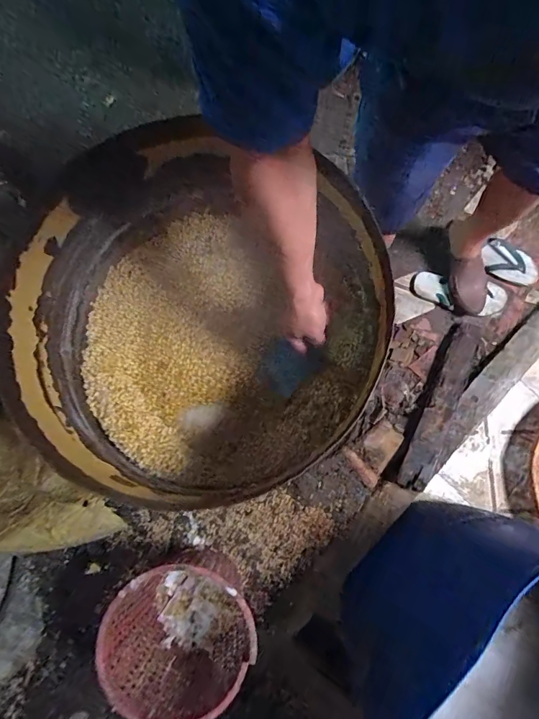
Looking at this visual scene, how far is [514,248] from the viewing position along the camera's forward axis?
120.1 cm

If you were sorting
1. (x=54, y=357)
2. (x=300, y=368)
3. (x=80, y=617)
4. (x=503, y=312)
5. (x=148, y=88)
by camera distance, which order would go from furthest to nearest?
(x=148, y=88) → (x=503, y=312) → (x=80, y=617) → (x=300, y=368) → (x=54, y=357)

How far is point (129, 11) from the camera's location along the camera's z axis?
1464mm

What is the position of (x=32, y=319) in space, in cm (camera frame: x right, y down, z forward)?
(-38.4, -6.6, 67.9)

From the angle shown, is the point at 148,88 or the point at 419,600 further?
the point at 148,88

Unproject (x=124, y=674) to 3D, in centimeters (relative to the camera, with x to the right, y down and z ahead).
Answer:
(-28.7, 62.9, 84.5)

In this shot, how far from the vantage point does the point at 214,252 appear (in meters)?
0.90

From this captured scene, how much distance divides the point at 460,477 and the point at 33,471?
47.95 inches

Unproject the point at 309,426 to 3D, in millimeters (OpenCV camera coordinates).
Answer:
(73, 121, 740)

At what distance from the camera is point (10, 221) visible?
1324 mm

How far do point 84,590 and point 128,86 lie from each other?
172.2 cm

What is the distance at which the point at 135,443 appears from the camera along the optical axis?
764 mm

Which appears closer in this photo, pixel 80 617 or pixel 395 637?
pixel 395 637

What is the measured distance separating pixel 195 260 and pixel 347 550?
821 mm

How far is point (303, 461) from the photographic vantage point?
75.2cm

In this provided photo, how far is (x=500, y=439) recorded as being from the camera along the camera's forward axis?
1.25 metres

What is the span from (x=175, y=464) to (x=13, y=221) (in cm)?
108.6

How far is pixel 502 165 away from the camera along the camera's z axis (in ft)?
2.77

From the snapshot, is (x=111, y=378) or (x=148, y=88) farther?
(x=148, y=88)

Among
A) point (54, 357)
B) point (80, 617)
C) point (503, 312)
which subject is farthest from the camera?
point (503, 312)

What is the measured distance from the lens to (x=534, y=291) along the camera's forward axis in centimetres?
118.1

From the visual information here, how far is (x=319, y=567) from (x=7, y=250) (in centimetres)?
128.5

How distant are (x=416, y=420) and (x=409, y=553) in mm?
335
